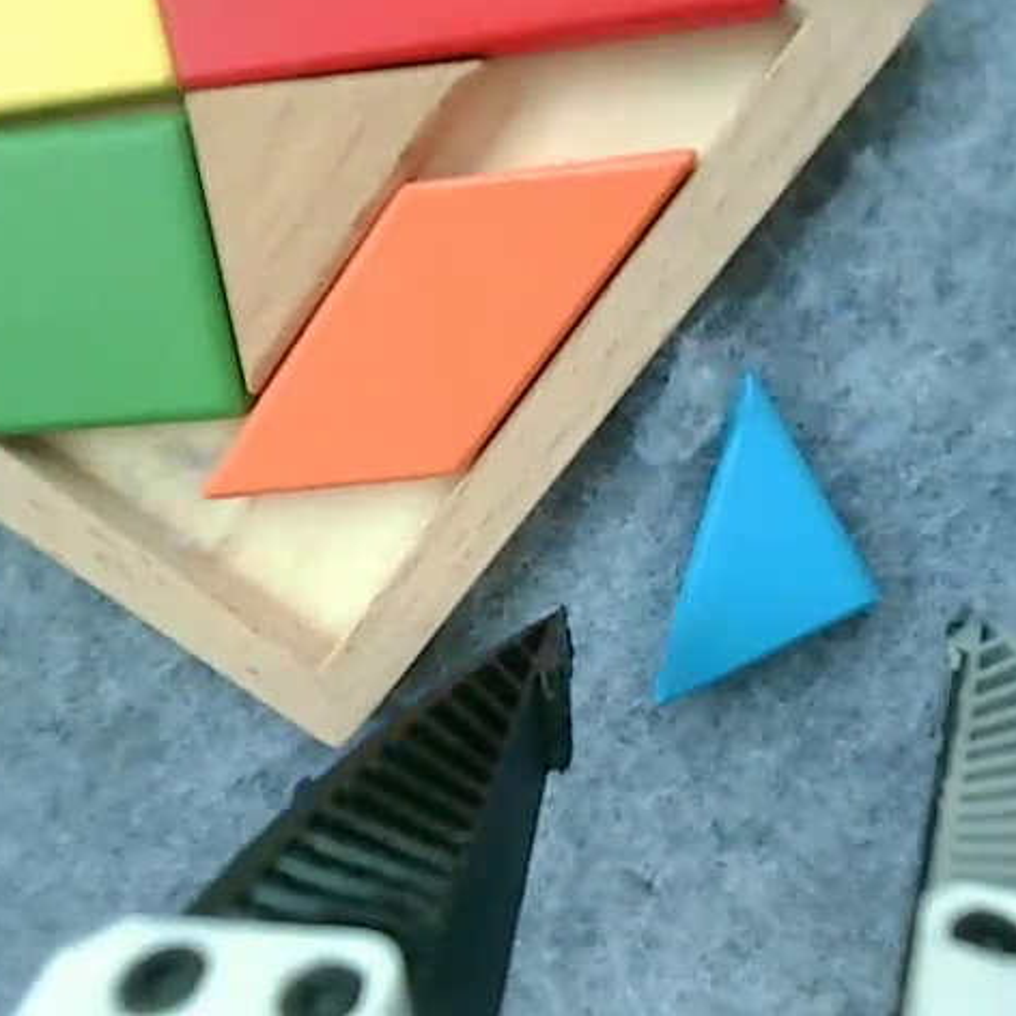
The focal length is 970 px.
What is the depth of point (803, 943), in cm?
15.3
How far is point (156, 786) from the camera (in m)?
0.152
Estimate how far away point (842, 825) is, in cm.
14.7
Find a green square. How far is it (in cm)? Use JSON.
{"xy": [76, 261], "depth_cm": 11.9}
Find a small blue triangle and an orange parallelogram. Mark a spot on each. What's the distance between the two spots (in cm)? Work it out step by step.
Small blue triangle: pixel (763, 547), depth: about 12.7 cm
Orange parallelogram: pixel (453, 308), depth: about 11.8 cm
Difference across the image: about 4.9 cm
Depth difference = 12.7 - 11.8 = 0.9 cm
Total distance = sqrt(difference across the image^2 + depth difference^2) = sqrt(4.9^2 + 0.9^2) = 5.0 cm
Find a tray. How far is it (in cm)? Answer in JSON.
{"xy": [130, 567], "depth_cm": 13.2}
